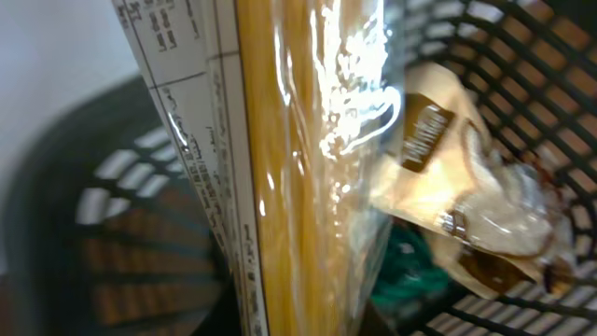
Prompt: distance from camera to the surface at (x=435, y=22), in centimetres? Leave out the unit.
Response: 28.7

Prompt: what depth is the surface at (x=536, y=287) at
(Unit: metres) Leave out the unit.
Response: 0.268

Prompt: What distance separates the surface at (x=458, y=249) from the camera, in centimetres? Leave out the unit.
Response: 28.8

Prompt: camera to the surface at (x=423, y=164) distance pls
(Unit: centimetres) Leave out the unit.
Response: 27.6

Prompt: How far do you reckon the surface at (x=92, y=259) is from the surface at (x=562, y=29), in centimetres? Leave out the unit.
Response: 39.4

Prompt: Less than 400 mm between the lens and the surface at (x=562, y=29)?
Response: Yes.

